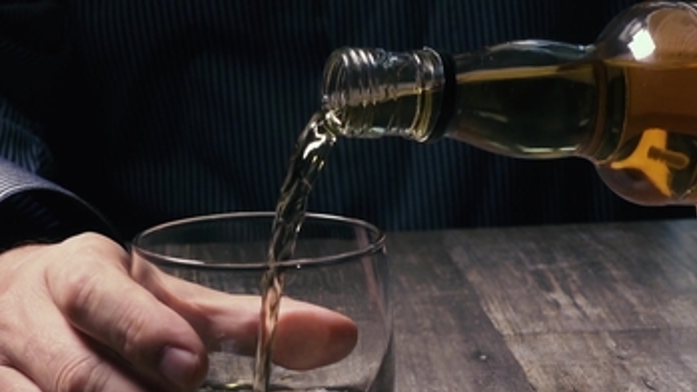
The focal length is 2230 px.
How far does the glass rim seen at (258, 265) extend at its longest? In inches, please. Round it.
3 inches
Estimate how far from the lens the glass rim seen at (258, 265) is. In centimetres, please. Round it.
68 centimetres
